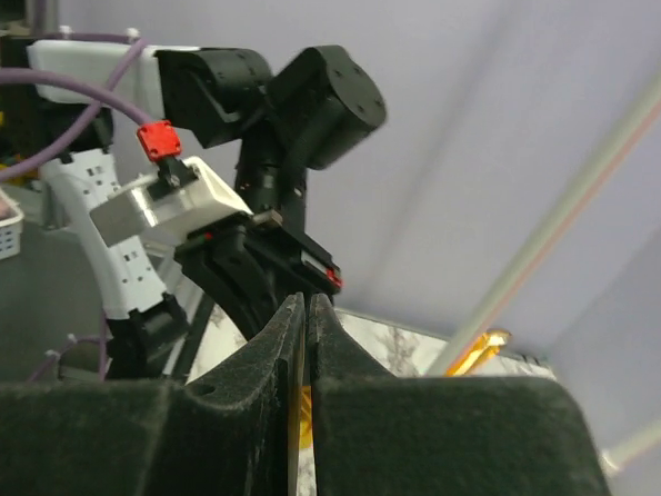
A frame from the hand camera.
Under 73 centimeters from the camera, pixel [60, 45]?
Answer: Yes.
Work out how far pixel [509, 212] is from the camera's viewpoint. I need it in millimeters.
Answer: 764 millimeters.
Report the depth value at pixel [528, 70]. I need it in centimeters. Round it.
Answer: 62 centimeters.
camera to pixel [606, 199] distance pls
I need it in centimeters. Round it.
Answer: 75 centimeters.
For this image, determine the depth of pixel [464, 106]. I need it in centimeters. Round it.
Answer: 66 centimeters.
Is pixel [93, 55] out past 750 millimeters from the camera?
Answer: No.
